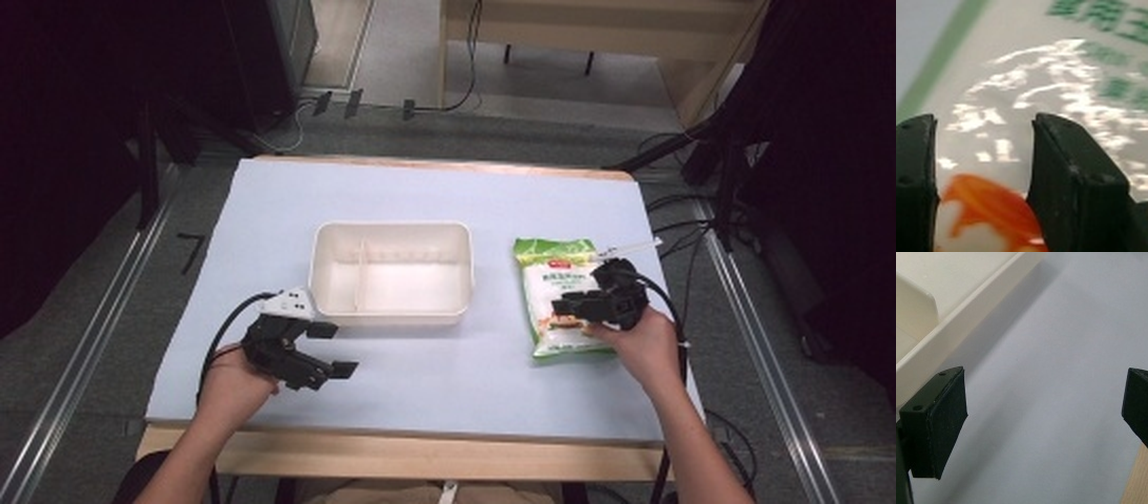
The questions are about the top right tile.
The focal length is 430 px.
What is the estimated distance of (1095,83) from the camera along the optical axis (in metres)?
0.149

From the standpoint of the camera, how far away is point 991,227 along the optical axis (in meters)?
0.128

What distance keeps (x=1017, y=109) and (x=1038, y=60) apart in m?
0.022

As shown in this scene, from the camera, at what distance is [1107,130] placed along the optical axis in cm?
13.9

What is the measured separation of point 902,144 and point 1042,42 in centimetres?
8.9

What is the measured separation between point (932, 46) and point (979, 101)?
0.035 metres

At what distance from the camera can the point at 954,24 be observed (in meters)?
0.173

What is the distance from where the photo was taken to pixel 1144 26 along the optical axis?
159 millimetres

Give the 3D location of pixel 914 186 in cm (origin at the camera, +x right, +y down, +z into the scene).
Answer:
(-1.9, 1.1, 7.3)

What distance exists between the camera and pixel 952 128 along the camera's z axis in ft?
0.499

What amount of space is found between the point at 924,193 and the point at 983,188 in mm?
62

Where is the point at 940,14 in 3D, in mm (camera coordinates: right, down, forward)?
(-34, -46, 175)

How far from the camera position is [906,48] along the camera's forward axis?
0.172 meters

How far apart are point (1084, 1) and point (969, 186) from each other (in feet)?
0.269

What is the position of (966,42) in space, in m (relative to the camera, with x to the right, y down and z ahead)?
(-0.023, -0.033, 0.169)

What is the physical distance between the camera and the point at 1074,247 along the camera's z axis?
0.080 m

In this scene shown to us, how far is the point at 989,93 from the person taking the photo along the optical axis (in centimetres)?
15.6

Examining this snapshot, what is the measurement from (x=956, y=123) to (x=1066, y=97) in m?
0.040
